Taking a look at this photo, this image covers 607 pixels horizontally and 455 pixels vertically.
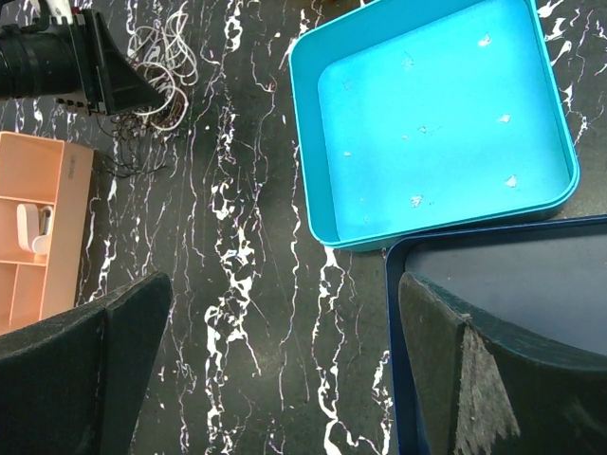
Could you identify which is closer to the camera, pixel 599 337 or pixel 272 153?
pixel 599 337

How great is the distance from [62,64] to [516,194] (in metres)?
0.390

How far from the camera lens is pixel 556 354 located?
0.070 meters

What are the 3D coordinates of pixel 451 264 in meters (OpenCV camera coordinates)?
(0.115, 0.029, 0.319)

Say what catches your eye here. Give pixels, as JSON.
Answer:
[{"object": "cables", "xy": [165, 52]}]

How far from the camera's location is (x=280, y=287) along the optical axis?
39.7 centimetres

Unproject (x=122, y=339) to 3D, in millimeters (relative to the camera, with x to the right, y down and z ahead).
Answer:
(-48, 30, 108)

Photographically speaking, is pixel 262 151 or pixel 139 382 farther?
pixel 262 151

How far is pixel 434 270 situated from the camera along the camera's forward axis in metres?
0.325

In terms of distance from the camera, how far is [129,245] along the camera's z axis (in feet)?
1.670

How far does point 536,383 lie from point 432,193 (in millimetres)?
285

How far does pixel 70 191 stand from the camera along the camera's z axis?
0.539m

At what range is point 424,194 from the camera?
0.337 metres

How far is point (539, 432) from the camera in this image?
0.206ft

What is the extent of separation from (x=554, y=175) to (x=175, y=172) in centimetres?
38.1

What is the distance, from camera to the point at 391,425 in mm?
332

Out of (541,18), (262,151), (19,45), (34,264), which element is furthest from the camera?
(34,264)

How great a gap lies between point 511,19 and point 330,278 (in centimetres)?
25.5
